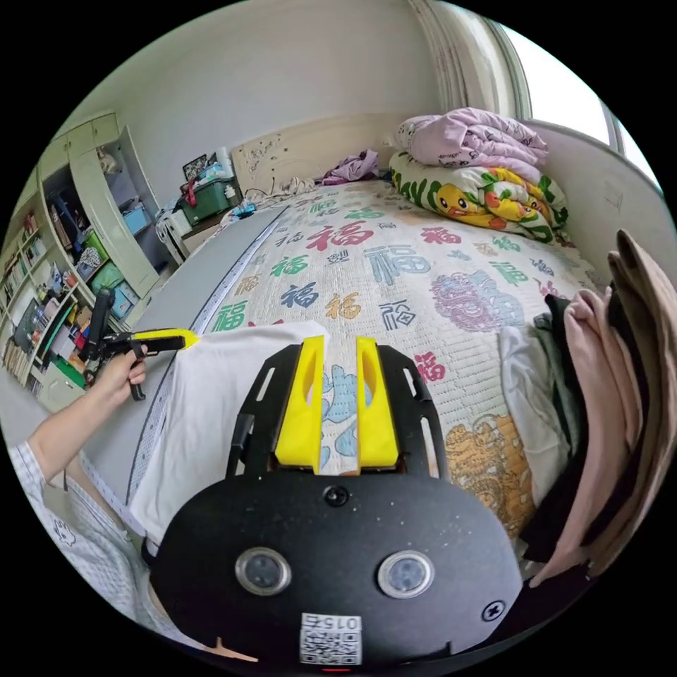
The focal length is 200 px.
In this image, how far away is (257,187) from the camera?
1.753m

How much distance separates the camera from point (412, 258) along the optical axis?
52.2cm

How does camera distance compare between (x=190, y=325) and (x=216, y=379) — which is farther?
(x=190, y=325)

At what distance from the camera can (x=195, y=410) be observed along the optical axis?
0.310 meters

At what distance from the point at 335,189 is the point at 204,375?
1744mm

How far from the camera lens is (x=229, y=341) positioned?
0.398m

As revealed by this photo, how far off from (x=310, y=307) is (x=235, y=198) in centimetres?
238.5

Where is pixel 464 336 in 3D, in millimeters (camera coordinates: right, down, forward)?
(242, -16, 340)

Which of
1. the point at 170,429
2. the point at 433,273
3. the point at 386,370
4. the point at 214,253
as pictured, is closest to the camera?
the point at 386,370

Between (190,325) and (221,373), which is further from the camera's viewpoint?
(190,325)

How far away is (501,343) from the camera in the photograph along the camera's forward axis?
306mm

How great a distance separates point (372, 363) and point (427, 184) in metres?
1.063

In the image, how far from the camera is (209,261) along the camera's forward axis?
851 millimetres

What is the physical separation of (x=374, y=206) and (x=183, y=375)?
1110mm

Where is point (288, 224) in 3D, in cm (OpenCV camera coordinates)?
(-27.5, -65.5, 95.5)

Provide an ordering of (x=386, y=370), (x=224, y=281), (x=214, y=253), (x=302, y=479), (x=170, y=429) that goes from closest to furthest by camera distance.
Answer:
(x=302, y=479)
(x=386, y=370)
(x=170, y=429)
(x=224, y=281)
(x=214, y=253)

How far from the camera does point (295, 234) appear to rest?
808 millimetres

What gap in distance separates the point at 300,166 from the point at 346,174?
595mm

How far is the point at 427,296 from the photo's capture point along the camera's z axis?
42.0 centimetres

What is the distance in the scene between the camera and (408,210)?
818 mm

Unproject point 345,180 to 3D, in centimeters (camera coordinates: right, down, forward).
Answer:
(5.8, -155.9, 151.5)
